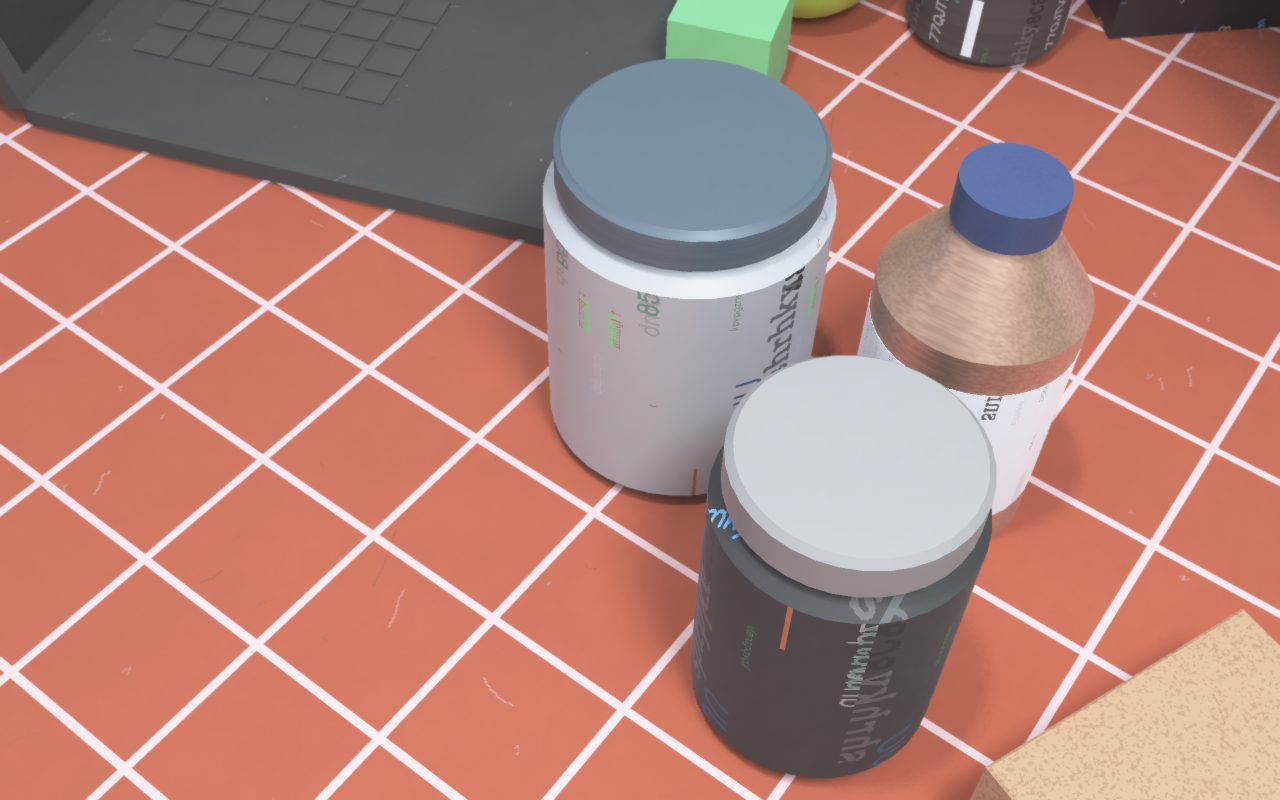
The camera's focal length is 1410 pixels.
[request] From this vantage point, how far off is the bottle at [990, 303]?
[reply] around 37.4 centimeters
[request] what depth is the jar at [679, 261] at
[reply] around 37.4 centimeters
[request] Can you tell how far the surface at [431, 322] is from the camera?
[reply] around 50.3 centimeters
